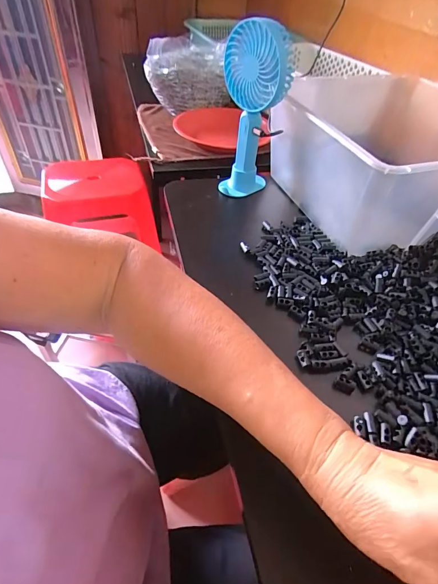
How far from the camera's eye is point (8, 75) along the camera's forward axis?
4.063 feet

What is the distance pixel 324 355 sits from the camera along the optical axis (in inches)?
13.66

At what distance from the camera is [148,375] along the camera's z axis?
0.526 meters

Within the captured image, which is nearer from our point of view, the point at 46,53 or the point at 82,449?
the point at 82,449

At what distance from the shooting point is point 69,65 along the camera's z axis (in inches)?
44.28

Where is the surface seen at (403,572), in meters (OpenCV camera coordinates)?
(0.089, 0.135, 0.164)

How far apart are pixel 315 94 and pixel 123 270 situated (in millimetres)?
547

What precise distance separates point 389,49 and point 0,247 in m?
0.887

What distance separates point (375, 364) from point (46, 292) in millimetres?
298

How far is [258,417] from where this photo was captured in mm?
223

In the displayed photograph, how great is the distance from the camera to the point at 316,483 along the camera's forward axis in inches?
7.92

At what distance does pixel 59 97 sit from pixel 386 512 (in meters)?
1.512

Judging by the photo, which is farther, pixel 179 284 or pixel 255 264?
pixel 255 264

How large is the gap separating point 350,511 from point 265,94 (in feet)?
1.581

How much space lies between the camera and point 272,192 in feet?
1.925

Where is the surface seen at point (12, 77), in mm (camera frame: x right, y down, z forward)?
(-740, -768, 1243)

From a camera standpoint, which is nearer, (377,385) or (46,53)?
(377,385)

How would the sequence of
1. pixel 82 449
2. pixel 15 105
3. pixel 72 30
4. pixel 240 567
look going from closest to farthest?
1. pixel 82 449
2. pixel 240 567
3. pixel 72 30
4. pixel 15 105

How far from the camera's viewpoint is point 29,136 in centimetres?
143.3

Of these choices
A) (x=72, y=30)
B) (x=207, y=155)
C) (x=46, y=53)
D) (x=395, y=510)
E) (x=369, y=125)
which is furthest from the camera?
(x=46, y=53)

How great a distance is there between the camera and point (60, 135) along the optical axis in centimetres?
139.4

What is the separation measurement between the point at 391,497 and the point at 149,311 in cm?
18.6

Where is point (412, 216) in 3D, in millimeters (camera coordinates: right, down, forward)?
(332, -129, 591)
